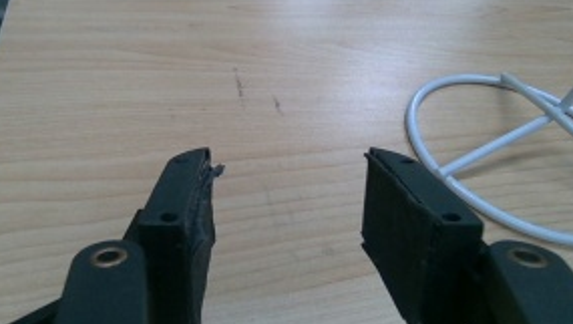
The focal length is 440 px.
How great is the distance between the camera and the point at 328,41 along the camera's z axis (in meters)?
0.32

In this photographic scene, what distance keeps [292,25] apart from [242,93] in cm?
9.5

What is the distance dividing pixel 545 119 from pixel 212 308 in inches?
8.09

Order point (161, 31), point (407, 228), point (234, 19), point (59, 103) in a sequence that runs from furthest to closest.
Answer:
1. point (234, 19)
2. point (161, 31)
3. point (59, 103)
4. point (407, 228)

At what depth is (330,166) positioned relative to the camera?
0.23 metres

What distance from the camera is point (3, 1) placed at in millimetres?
1185

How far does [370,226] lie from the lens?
0.338ft

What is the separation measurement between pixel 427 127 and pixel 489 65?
0.10 meters

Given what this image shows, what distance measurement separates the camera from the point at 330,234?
0.671 feet

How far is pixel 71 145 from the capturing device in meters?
0.21

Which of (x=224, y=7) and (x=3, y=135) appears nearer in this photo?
(x=3, y=135)

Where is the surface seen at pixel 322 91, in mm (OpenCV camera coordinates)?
(22, -44, 278)

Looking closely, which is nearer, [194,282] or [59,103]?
[194,282]

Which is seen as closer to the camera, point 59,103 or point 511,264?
point 511,264

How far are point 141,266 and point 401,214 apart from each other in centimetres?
4.9

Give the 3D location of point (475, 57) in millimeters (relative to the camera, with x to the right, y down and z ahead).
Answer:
(140, -78, 338)

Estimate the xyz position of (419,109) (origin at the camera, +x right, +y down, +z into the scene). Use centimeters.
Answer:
(8.2, -3.3, 28.2)

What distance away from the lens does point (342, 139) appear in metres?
0.25

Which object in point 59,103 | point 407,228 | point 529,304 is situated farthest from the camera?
point 59,103

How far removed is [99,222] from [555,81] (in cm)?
32.5

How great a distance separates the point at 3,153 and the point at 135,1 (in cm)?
16.7

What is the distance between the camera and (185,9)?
0.32 m

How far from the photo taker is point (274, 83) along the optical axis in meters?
0.28
